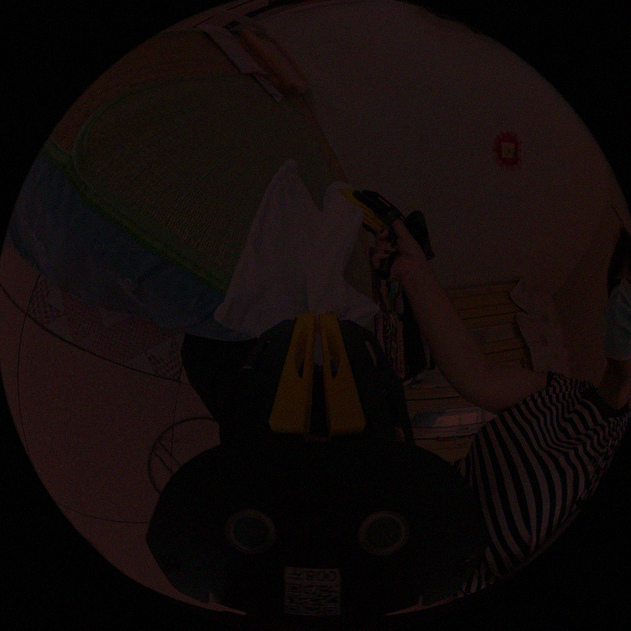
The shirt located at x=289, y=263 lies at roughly thirty centimetres from the camera.
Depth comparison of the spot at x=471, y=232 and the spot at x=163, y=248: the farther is the spot at x=471, y=232.
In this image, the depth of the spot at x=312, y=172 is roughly fifty-three centimetres.
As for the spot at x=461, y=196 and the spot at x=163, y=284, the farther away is the spot at x=461, y=196.
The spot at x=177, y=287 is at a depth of eighteen centimetres.
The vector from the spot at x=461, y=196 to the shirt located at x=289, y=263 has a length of one hundred forty-six centimetres.
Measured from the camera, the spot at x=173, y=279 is seventeen centimetres away.
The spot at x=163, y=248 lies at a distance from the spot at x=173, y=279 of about four centimetres.
